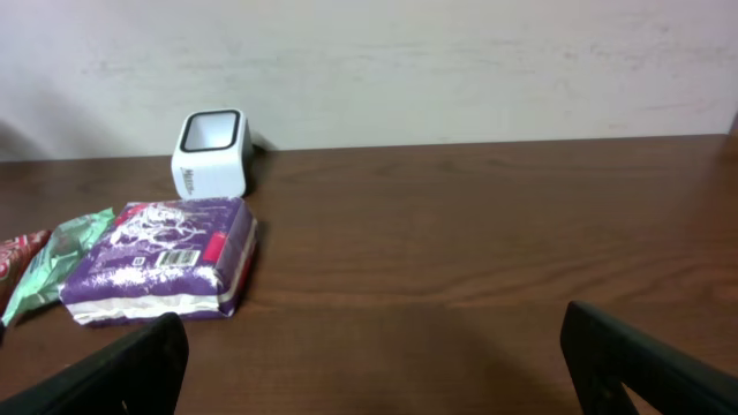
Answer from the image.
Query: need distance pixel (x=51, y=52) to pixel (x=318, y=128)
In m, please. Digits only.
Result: 0.408
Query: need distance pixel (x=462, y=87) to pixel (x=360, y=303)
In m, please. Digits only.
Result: 0.392
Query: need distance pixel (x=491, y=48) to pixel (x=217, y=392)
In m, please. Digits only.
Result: 0.536
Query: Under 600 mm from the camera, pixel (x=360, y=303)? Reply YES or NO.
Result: YES
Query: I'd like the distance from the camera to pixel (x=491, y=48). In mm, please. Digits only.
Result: 538
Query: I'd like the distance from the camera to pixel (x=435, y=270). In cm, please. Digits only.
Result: 35.2
